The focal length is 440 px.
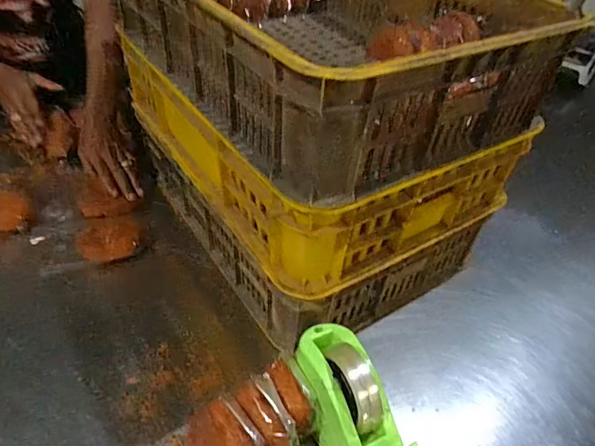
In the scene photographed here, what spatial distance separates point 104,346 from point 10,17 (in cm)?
83.6

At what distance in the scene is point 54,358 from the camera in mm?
602

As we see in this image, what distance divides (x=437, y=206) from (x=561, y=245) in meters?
0.375

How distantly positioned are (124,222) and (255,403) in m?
0.446

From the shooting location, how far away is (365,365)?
479mm

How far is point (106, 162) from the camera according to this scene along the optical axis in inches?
32.90

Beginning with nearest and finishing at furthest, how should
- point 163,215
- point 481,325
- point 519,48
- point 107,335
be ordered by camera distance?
point 519,48, point 107,335, point 481,325, point 163,215

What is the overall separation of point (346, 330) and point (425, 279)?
0.245 meters

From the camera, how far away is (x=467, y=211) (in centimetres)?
67.0

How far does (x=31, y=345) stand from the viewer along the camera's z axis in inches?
24.13

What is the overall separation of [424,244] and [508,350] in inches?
8.89

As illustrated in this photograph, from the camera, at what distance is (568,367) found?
2.160ft

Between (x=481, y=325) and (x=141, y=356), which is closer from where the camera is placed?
(x=141, y=356)

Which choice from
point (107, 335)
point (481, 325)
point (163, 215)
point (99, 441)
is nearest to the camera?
point (99, 441)

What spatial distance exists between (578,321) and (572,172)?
0.255 metres

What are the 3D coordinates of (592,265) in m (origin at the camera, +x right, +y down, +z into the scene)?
(0.523, 0.075, 0.784)

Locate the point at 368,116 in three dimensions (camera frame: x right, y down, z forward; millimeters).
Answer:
(62, -93, 387)

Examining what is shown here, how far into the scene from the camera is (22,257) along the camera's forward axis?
2.289 ft

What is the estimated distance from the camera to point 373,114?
38.9cm

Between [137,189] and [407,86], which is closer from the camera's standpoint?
[407,86]

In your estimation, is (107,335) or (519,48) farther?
(107,335)

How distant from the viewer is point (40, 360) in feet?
1.955

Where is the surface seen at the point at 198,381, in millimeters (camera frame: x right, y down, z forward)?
(-130, 209, 584)
